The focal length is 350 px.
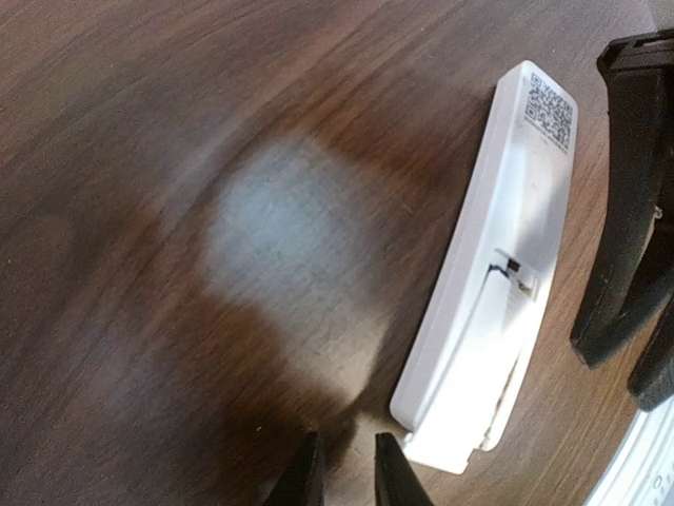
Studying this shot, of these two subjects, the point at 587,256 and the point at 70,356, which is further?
the point at 587,256

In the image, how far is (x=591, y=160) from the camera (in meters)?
0.153

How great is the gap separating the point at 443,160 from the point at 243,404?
10.8 cm

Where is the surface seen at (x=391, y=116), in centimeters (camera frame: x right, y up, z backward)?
(1.6, 5.3, -12.0)

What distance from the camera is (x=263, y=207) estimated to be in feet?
0.346

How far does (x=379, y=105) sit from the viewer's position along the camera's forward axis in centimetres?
11.9

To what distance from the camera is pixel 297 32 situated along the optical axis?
113mm

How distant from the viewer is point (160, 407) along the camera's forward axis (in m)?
0.092

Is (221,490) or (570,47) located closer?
(221,490)

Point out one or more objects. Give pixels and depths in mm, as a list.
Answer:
- remote (507, 190): 107 mm

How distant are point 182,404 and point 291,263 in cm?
5.5

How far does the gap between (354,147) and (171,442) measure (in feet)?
0.370

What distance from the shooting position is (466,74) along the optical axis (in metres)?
0.132

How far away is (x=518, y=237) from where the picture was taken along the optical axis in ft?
0.348

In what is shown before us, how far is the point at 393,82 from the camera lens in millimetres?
122

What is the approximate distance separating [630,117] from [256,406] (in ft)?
0.443

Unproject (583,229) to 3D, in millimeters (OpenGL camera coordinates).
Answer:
(115, 17, -145)

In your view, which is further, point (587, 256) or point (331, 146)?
point (587, 256)
